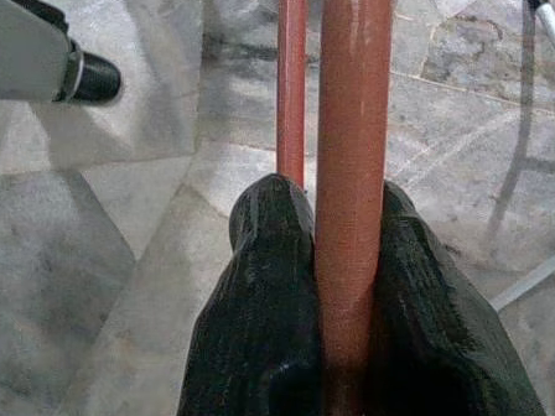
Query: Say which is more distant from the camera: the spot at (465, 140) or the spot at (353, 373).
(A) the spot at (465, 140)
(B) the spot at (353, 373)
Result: (A) the spot at (465, 140)
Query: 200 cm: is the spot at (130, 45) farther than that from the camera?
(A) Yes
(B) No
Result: (B) No
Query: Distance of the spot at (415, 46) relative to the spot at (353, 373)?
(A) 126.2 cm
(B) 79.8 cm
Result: (B) 79.8 cm
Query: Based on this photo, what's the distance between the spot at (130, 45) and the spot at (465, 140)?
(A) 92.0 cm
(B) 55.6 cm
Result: (B) 55.6 cm
